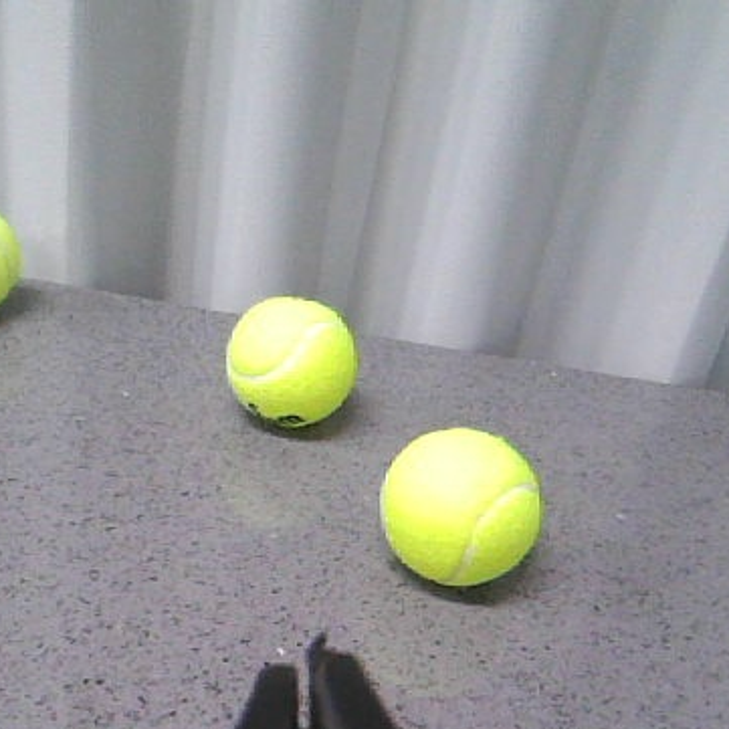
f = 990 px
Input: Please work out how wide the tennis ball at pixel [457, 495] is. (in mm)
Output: Maybe 65 millimeters.
